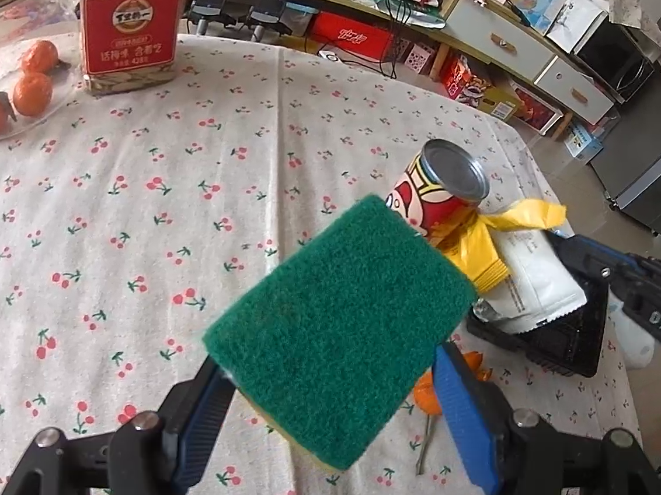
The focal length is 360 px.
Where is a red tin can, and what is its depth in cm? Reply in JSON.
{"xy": [444, 185], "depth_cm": 20.0}
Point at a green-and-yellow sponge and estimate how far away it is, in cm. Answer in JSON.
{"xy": [327, 345], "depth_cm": 10.0}
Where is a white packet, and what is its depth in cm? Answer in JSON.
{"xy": [538, 292], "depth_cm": 21.2}
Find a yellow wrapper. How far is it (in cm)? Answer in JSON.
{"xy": [466, 248], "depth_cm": 22.9}
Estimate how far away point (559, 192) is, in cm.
117.8
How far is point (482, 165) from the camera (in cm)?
38.5
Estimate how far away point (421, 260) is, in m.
0.123
